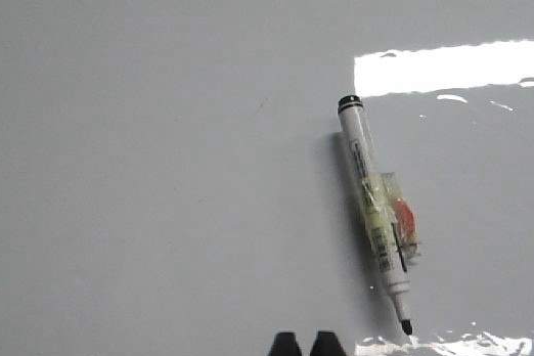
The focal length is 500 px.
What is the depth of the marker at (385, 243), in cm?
27.8
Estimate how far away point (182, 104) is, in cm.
32.6
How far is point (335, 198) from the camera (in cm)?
30.7
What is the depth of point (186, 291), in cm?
29.0
